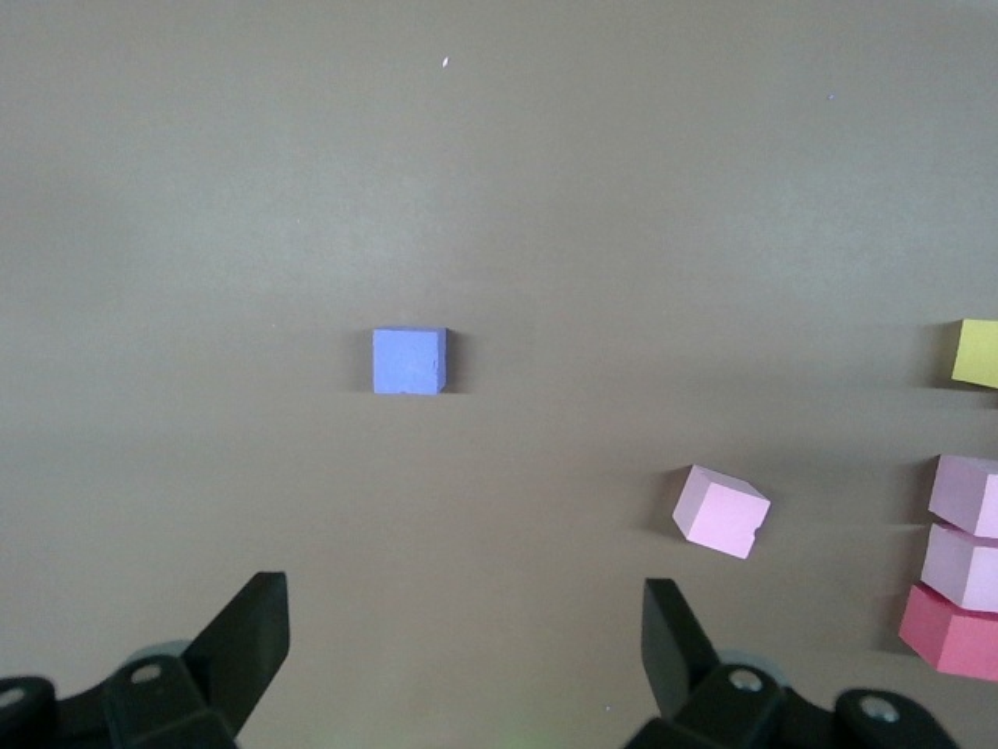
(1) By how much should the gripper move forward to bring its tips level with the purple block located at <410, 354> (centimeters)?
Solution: 39.4
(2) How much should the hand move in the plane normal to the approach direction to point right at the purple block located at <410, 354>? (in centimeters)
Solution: left: 7.5, up: 5.2
